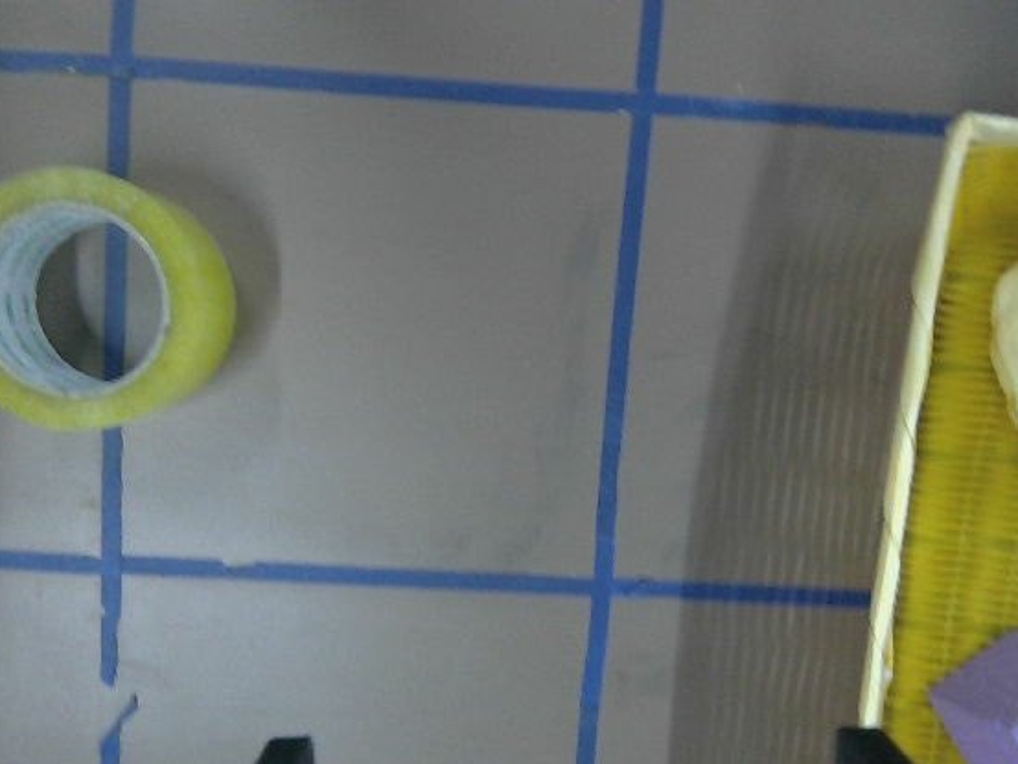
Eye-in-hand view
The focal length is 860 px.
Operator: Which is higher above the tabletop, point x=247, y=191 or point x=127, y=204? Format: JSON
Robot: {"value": "point x=127, y=204"}
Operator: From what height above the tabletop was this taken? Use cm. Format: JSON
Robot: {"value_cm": 42}
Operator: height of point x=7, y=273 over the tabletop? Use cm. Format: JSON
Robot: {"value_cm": 3}
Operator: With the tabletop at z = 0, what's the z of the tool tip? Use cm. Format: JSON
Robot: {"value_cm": 27}
